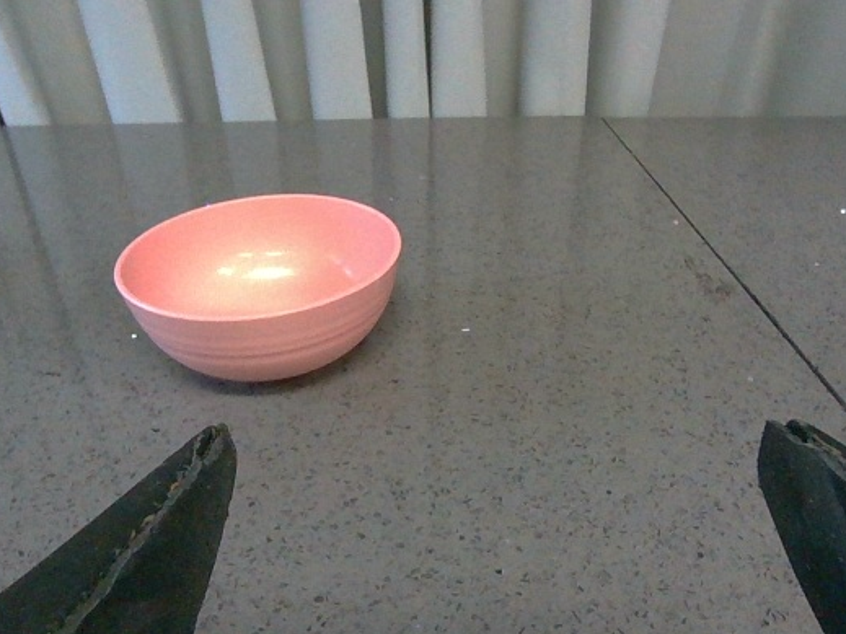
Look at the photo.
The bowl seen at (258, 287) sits 30cm from the gripper's fingertips.
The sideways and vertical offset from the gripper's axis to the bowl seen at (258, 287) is 11cm to the left and 12cm down.
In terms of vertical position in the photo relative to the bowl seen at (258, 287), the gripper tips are further down.
